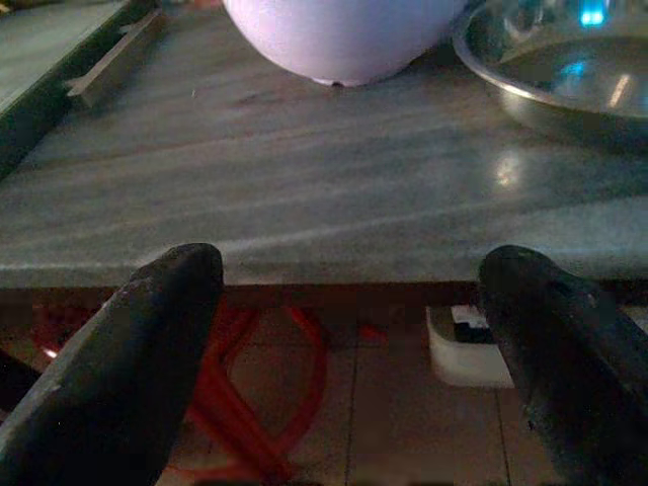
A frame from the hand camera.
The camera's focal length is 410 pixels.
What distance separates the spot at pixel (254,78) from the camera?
Close to 26.0 cm.
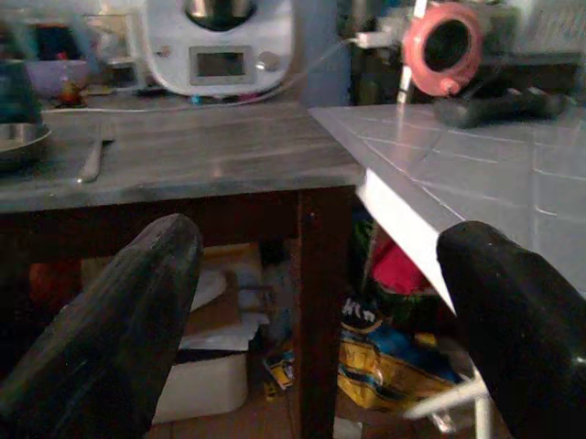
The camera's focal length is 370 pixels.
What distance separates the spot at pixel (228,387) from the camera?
Close to 83.7 cm.
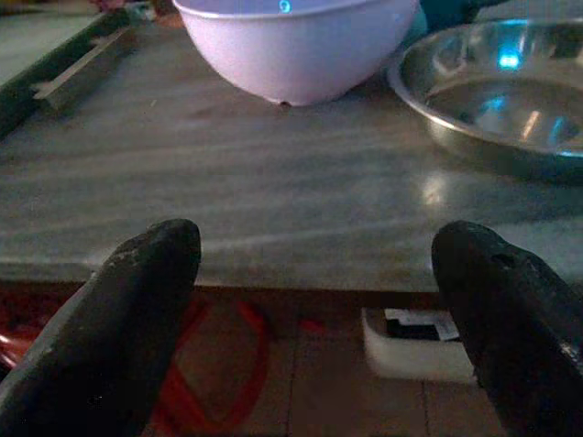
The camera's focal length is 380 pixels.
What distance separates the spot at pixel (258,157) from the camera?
Close to 20.5 cm.
